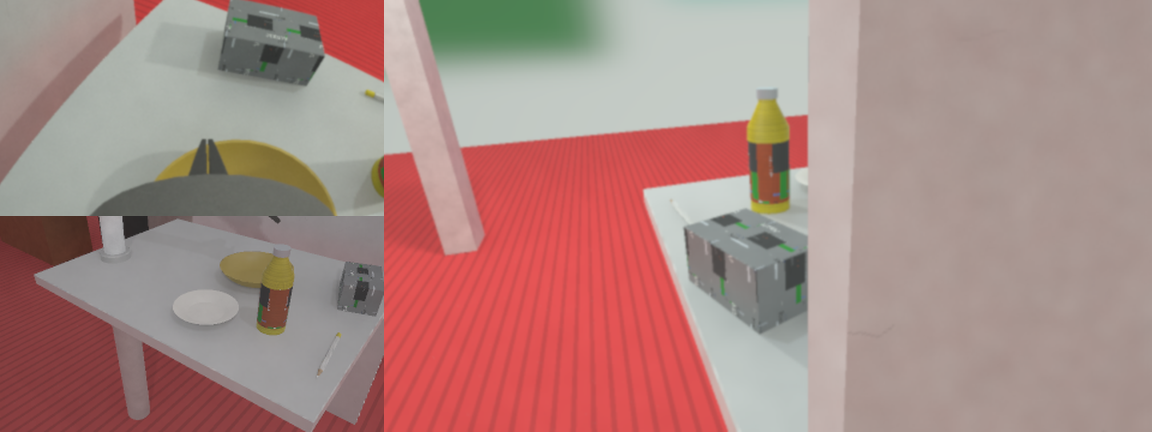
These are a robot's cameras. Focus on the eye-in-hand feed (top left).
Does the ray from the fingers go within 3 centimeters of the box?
No.
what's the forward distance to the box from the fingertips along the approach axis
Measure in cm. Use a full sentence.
The along-axis distance from the fingertips to the box works out to 17.4 centimeters.
